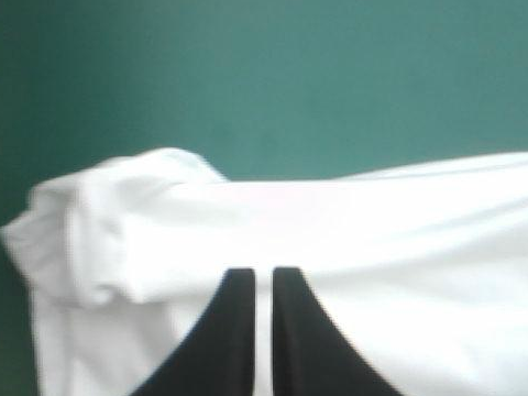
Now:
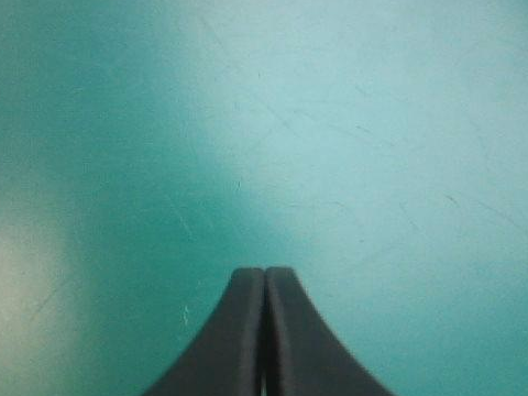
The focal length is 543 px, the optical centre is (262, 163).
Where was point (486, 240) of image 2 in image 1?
out of view
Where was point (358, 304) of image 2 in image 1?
out of view
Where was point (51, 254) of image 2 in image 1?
out of view
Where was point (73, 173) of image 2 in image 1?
out of view
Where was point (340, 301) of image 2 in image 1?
out of view
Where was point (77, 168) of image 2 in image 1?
out of view
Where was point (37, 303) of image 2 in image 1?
out of view
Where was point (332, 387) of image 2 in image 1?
on the gripper
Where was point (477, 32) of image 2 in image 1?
out of view
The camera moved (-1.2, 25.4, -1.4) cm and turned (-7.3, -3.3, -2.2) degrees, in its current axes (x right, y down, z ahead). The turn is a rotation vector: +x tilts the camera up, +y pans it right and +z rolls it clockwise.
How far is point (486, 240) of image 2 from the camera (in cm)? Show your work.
In image 1: out of view, so can't triangulate
Depth by eye: about 28.7 cm
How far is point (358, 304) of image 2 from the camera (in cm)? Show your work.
In image 1: out of view, so can't triangulate
Depth by eye: about 28.1 cm
